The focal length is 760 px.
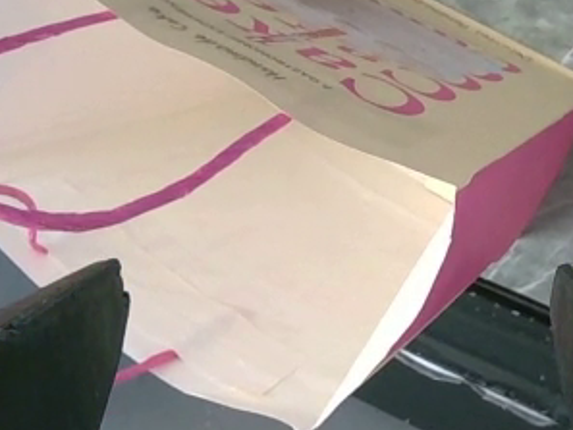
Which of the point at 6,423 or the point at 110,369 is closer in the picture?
the point at 6,423

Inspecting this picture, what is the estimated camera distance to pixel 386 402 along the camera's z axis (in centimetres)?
55.6

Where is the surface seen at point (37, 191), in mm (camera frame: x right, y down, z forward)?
(-113, -11, 359)

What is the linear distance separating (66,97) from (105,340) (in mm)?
230

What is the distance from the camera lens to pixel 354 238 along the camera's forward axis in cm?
41.3

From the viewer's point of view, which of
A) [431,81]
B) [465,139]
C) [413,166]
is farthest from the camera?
[431,81]

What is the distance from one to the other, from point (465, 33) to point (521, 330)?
0.199 m

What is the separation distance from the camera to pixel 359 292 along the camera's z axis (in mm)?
365

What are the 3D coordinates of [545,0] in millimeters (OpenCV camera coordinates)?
(155, -128, 437)

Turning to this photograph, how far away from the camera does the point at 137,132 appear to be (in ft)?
1.236

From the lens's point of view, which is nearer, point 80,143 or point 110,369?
point 110,369

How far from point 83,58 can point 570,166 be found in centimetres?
28.8

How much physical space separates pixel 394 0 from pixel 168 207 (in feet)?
0.604

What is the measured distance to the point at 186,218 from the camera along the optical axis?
383mm

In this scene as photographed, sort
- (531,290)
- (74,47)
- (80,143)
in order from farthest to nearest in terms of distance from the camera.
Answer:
(531,290)
(80,143)
(74,47)

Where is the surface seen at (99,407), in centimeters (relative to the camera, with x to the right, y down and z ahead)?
(-3.4, 3.5, 14.3)

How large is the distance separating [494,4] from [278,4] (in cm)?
17.9

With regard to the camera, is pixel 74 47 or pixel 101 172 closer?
pixel 74 47

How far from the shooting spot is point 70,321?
128mm

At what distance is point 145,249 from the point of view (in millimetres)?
358

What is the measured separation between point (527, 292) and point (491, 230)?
0.694 feet

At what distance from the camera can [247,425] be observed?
2.083 feet

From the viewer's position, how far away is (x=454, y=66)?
34.9cm
